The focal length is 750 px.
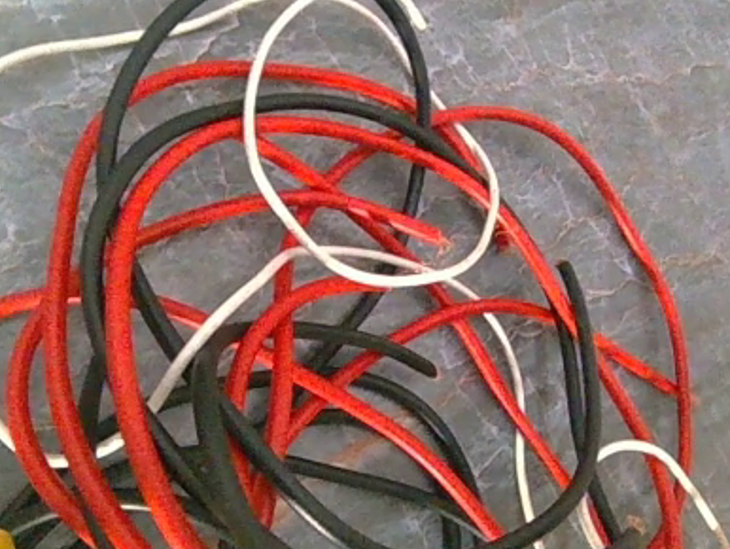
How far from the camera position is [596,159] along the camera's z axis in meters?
0.201

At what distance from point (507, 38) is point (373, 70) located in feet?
0.143

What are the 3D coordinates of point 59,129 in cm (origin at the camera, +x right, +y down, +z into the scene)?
(-5.7, -2.7, 14.0)

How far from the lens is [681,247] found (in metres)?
0.209

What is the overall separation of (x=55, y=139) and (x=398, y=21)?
0.073 m

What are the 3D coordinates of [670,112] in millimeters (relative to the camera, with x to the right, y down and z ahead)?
(90, -47, 218)

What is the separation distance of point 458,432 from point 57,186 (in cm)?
9.7

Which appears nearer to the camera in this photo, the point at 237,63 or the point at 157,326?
the point at 157,326

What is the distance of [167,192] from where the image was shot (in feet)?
0.480

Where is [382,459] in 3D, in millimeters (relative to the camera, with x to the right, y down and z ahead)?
(4, 39, 155)

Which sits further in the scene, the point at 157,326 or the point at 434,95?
the point at 434,95

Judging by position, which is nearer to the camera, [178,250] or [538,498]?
[178,250]

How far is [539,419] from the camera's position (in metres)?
0.175

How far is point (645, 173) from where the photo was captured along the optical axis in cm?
20.8

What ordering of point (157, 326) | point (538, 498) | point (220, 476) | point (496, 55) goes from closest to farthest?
point (220, 476) → point (157, 326) → point (538, 498) → point (496, 55)

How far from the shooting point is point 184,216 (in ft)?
0.456

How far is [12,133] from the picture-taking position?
0.136 m

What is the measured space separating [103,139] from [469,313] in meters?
0.084

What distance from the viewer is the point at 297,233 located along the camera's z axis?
12.9 cm

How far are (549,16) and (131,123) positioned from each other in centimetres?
11.9

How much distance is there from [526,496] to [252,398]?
0.068 metres

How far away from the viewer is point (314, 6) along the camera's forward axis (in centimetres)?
17.1

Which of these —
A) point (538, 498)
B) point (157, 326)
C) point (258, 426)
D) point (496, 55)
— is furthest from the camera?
point (496, 55)
